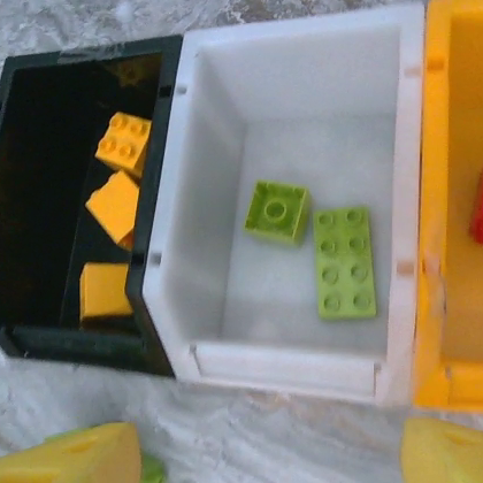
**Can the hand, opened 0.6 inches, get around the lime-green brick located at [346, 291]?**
No.

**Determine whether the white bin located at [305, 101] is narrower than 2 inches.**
No.

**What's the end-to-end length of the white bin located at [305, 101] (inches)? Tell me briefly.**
Roughly 7.2 inches at its longest.

